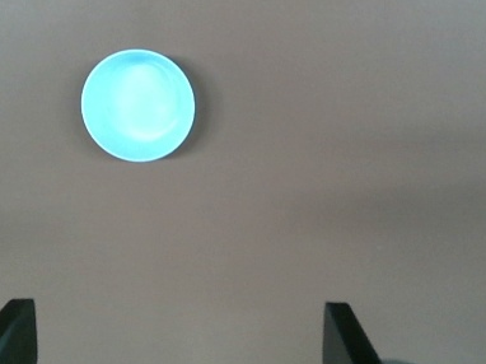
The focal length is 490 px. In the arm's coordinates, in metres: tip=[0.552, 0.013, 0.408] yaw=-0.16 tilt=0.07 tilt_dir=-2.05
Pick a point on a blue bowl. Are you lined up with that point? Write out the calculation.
Blue bowl: at (139, 105)
Spot straight below the gripper: (211, 122)
Gap right in the picture ≈ -0.082 m
Gap up in the picture ≈ 0.022 m
Picture right, in the arm's axes = (cos(yaw), sin(yaw)) = (cos(-0.16), sin(-0.16)) = (0.987, -0.159)
Picture up, in the arm's axes = (-sin(yaw), cos(yaw)) = (0.159, 0.987)
Move = gap right × picture right + gap up × picture up = -0.082 × (0.987, -0.159) + 0.022 × (0.159, 0.987) = (-0.077, 0.035) m
New position = tip + move = (0.552, 0.013) + (-0.077, 0.035) = (0.475, 0.048) m
Length of the move = √((-0.077)² + 0.035²) = 0.085 m
Lined up (within 0.02 m)? 0.085 ≥ 0.02, so no
